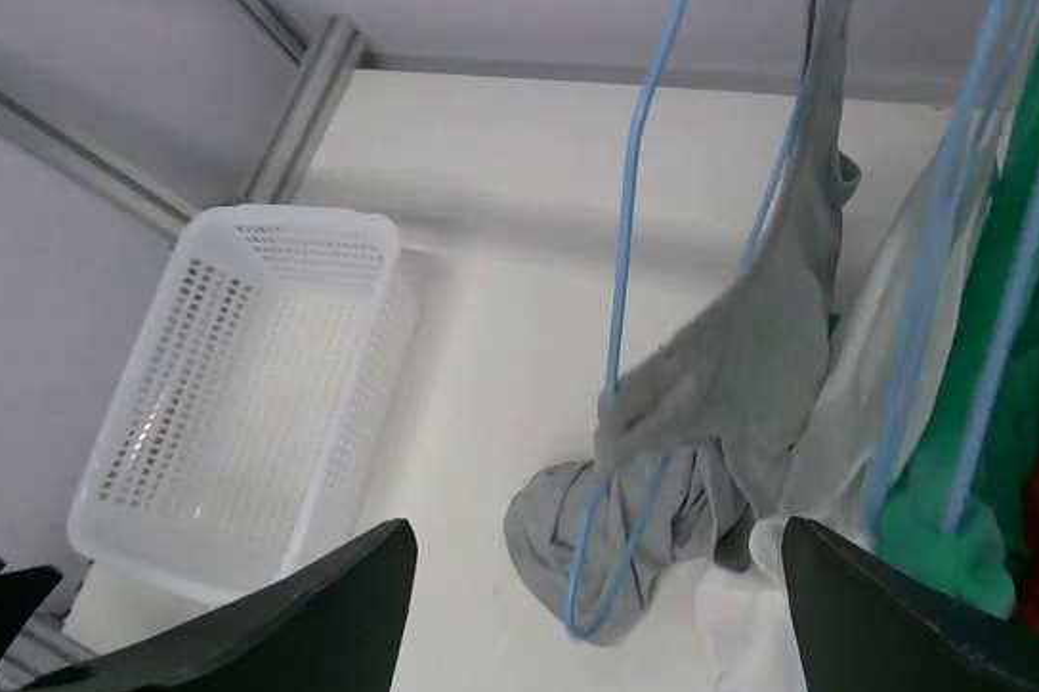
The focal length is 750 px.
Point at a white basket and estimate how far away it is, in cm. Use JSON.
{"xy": [232, 455], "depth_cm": 75.7}
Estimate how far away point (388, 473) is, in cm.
69.4
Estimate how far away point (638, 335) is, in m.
0.650
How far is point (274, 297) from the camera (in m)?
0.790
